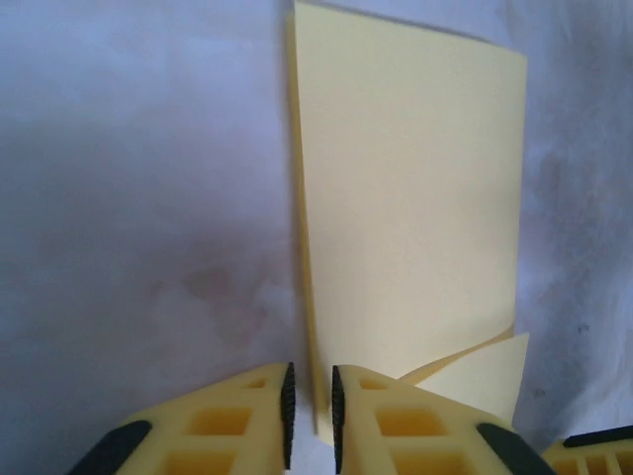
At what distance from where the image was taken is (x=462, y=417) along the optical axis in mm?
66

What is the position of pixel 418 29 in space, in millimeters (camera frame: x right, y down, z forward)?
(33, -63, 115)

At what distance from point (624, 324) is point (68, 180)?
0.308 m

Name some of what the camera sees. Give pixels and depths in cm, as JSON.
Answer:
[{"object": "paper", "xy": [410, 198], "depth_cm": 11.8}]

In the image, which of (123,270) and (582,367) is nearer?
(123,270)

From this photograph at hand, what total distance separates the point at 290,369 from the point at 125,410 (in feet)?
0.112

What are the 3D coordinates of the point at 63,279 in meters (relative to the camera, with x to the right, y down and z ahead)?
(-0.043, 0.007, 0.067)

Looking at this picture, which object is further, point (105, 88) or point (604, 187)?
point (604, 187)

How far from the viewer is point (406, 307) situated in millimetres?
120

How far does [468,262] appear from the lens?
138 millimetres

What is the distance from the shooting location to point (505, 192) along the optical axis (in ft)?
0.492

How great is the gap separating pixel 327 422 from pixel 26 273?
7.9cm

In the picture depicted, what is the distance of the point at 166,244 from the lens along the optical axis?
7.7cm

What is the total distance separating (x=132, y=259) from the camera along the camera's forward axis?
7.4 centimetres

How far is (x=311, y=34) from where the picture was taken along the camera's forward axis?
0.093 metres

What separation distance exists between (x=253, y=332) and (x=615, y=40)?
24.5 centimetres

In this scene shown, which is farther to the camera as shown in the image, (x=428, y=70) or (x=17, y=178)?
(x=428, y=70)

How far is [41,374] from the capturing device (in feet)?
0.217
